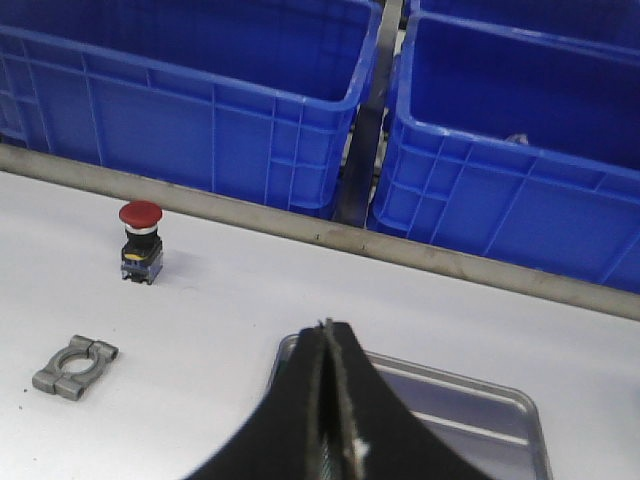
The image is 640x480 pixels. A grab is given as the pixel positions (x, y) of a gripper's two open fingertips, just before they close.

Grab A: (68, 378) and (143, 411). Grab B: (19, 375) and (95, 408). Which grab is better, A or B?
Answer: B

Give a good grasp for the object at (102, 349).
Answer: [[42, 356], [111, 382]]

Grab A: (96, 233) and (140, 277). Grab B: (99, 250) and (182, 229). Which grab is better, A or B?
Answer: B

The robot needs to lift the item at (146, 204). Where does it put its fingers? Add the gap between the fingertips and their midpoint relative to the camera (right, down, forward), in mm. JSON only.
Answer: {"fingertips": [[107, 238], [173, 236]], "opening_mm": 60, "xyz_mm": [-171, 9, 481]}

